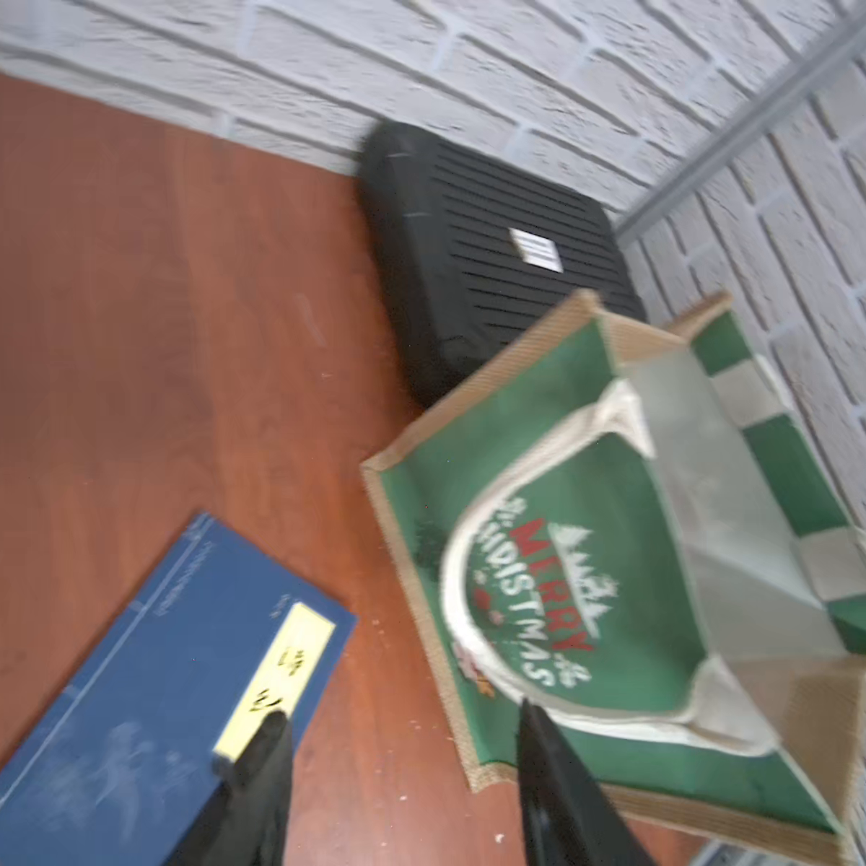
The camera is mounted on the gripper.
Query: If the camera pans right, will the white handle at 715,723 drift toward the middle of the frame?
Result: yes
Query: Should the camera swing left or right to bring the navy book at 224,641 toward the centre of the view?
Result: left
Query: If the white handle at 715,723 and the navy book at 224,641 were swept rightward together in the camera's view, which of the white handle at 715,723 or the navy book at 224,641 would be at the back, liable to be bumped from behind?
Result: the navy book
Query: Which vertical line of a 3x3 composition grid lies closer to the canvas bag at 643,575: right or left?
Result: right
